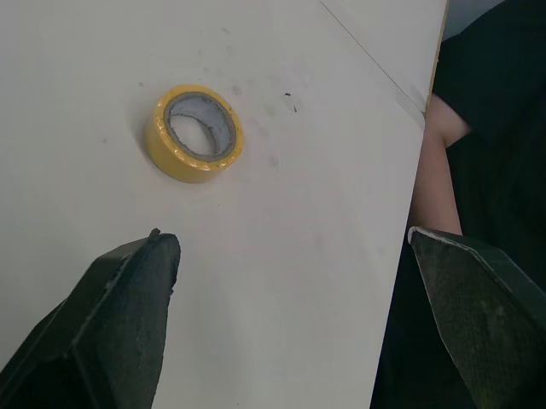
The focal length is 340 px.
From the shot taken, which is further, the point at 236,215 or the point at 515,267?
the point at 236,215

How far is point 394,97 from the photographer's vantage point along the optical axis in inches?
12.39

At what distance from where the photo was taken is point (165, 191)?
6.00 inches

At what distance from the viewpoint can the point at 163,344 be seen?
0.087 meters

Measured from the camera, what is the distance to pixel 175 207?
0.500ft

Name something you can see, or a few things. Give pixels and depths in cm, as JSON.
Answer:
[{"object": "yellow tape roll", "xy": [194, 133], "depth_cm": 17.0}]

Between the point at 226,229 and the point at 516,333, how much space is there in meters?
0.125

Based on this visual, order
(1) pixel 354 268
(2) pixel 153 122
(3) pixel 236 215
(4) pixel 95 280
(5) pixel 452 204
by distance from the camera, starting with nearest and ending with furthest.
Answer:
1. (4) pixel 95 280
2. (2) pixel 153 122
3. (3) pixel 236 215
4. (1) pixel 354 268
5. (5) pixel 452 204

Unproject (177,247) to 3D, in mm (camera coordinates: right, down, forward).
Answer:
(-29, 13, 102)

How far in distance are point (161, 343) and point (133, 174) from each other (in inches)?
3.41

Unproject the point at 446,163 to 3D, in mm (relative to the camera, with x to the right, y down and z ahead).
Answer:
(267, -65, 507)

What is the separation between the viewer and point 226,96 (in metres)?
0.191

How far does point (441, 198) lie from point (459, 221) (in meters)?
0.046

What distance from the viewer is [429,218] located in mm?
480

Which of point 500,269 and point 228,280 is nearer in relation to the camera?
point 500,269

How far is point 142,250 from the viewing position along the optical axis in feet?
0.251

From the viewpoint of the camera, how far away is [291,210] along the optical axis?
0.638 feet

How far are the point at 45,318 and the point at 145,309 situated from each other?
19 millimetres
